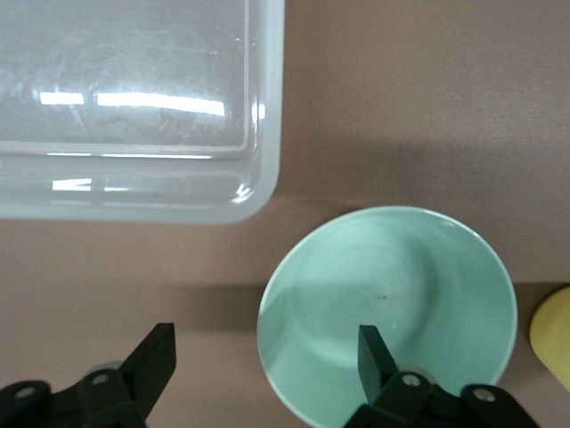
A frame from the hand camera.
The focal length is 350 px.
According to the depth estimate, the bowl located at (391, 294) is 201mm from the camera.
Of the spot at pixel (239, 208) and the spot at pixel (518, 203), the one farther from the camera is the spot at pixel (518, 203).
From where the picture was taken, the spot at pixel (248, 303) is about 201mm away.
